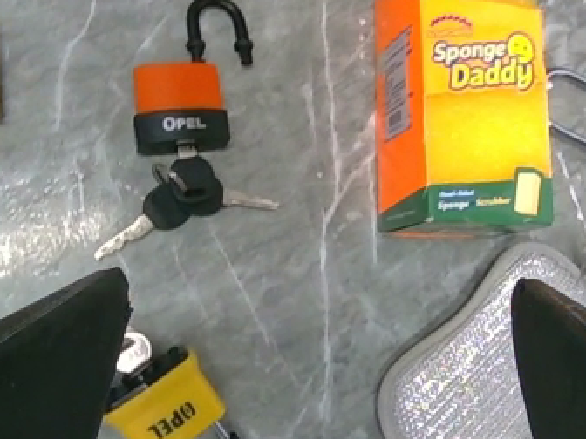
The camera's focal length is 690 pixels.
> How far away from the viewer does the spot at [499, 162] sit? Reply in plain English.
The depth is 330 mm.
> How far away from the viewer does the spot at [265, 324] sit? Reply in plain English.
Roughly 361 mm from the viewpoint.
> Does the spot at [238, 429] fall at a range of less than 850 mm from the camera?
yes
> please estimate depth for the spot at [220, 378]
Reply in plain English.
Close to 352 mm.
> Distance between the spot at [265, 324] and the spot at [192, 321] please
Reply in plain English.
It comes to 38 mm.
